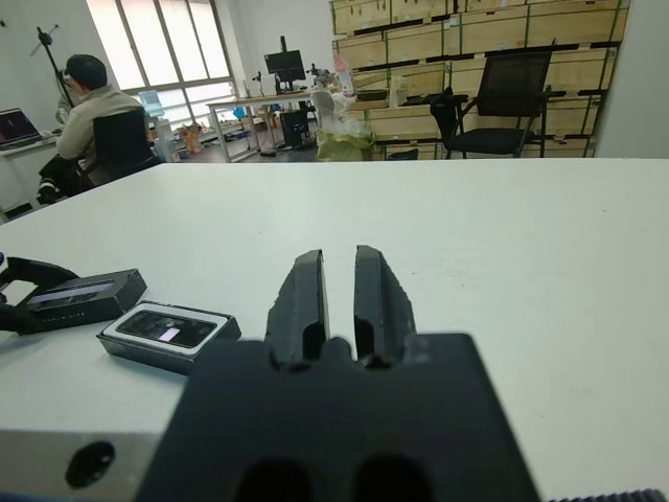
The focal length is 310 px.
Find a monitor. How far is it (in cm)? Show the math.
Location: (279, 64)
Edge pixels: (268, 71), (302, 63)
Span in the image = √((302 - 268)² + (71 - 63)²) = 35 px
Physical span ≈ 39.9 cm
Distance = focal length × physical span / span in the image = 310 × 39.9 / 35 = 353.4 cm
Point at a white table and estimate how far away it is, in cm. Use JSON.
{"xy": [543, 224], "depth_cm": 38.3}
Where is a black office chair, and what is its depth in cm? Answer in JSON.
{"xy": [507, 99], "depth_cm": 206.2}
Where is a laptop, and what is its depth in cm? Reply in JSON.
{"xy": [20, 126], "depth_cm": 213.5}
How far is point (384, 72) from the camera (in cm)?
266.4
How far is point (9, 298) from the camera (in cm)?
37.1
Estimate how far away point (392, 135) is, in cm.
261.0
